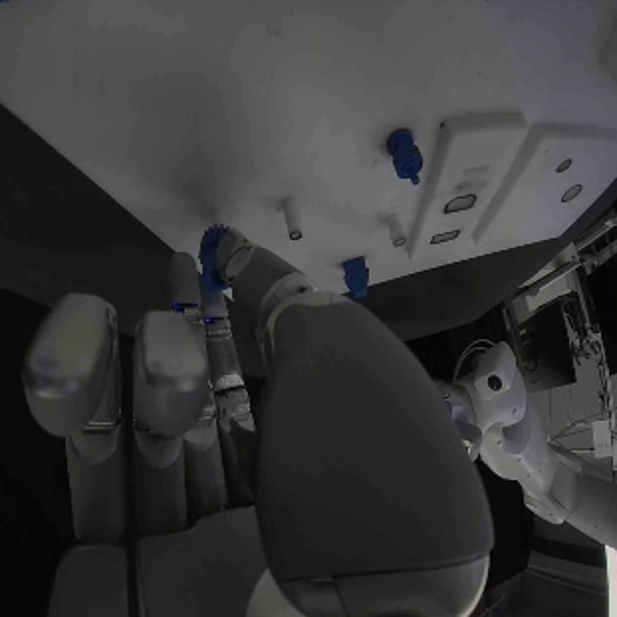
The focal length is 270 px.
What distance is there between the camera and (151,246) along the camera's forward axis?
14.6 cm

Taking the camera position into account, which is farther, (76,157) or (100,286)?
(100,286)

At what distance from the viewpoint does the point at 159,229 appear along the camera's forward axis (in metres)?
0.13

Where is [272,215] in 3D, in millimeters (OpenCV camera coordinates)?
(-20, -43, 150)

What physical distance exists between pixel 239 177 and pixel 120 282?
118 mm

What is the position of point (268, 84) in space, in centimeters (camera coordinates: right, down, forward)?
(-1.2, -6.7, 8.6)

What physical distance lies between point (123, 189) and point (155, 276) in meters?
0.08

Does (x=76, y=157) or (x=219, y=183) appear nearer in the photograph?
(x=76, y=157)

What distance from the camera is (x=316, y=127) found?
10.8 cm

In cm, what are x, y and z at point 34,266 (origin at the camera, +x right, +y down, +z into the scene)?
(-17.2, -2.8, 11.2)

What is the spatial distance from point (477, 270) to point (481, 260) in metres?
0.03

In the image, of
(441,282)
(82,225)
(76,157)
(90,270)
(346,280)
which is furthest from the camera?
(441,282)

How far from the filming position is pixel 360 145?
0.399 ft

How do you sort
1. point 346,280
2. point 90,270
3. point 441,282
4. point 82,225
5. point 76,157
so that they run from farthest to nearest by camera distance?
point 441,282, point 346,280, point 90,270, point 82,225, point 76,157

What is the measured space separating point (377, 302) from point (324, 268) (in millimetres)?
133

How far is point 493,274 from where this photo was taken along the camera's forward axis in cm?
33.2

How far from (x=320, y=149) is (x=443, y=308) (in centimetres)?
38.4

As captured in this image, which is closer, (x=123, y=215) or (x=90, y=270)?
(x=123, y=215)

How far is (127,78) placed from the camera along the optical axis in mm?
64

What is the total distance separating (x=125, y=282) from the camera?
0.543 feet

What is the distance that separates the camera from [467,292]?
37.7cm

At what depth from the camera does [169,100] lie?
0.254 feet

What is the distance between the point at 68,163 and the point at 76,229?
4.1 cm
